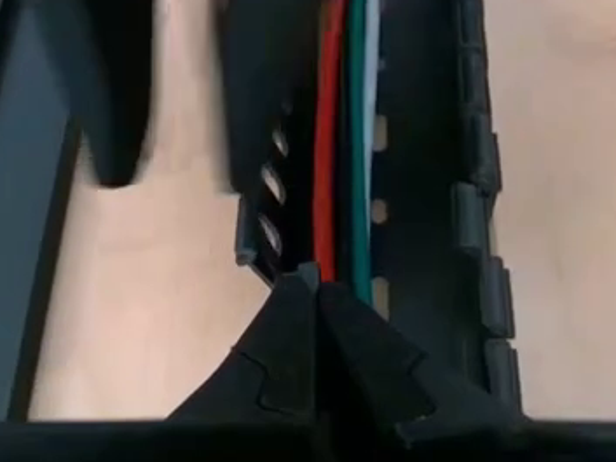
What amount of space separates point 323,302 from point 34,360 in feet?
0.280

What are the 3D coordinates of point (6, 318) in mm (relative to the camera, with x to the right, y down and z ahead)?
(-79, 23, 143)

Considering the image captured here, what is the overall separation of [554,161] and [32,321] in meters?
0.131

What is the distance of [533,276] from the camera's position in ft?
0.387

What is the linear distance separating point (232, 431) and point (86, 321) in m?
0.116

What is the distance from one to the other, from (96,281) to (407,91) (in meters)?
0.090

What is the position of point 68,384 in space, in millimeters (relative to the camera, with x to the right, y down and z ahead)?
(-58, 37, 134)

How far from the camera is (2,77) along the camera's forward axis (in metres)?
0.172

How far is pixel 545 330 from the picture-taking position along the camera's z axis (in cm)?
11.4

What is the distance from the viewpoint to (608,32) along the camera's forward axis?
0.438 feet

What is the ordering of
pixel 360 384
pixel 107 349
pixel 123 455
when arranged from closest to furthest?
1. pixel 123 455
2. pixel 360 384
3. pixel 107 349

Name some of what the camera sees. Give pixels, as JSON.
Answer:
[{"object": "wires", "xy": [327, 224]}, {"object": "cables", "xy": [358, 119]}]

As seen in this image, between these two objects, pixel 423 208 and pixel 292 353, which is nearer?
pixel 292 353

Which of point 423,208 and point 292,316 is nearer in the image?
point 292,316

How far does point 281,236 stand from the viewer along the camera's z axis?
0.116 m

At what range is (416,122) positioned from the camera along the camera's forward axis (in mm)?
132

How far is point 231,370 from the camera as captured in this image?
69 millimetres

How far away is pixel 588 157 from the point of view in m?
0.124
